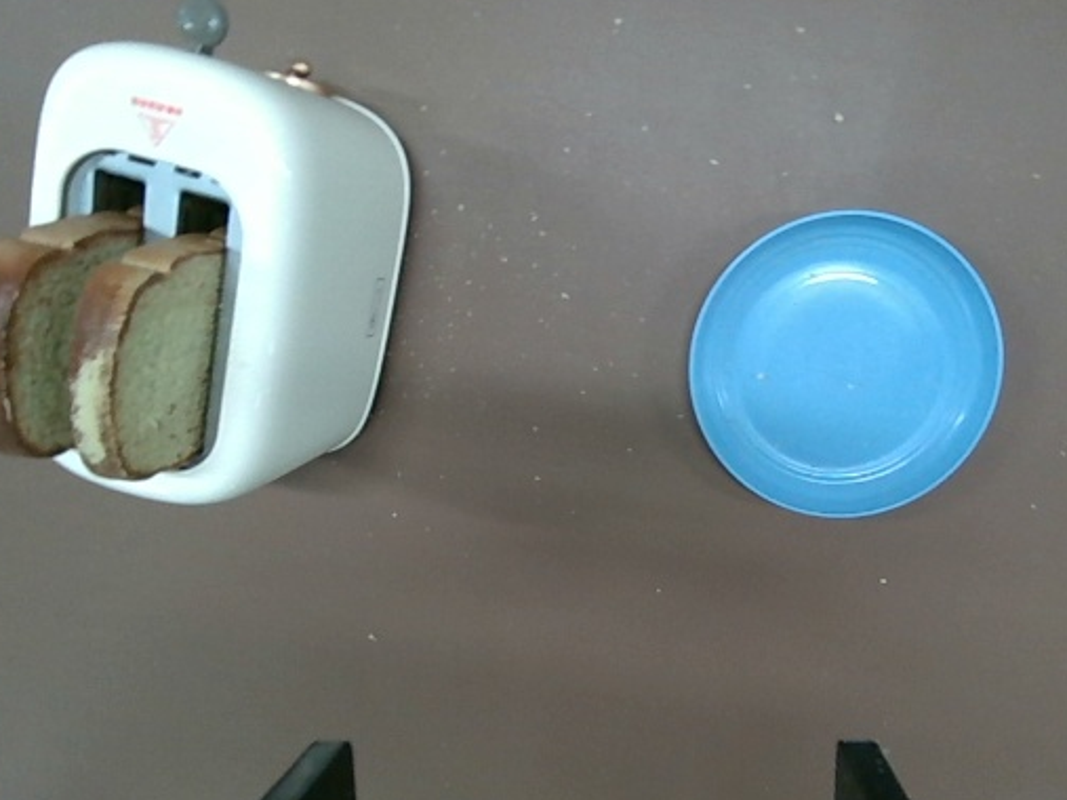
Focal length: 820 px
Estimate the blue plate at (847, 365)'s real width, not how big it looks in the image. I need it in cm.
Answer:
~20.0 centimeters
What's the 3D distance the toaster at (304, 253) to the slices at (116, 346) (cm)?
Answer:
~10.4 centimeters
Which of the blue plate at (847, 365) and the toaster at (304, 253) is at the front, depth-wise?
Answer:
The toaster
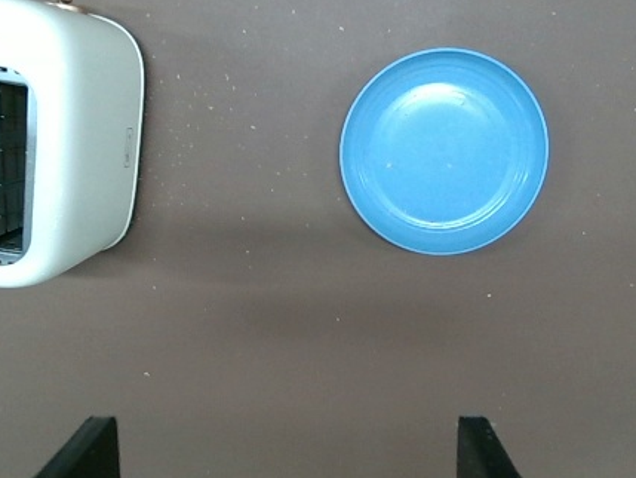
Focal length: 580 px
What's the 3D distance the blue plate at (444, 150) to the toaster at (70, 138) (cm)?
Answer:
~33.6 centimeters
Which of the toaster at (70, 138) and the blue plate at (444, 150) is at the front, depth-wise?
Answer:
The toaster
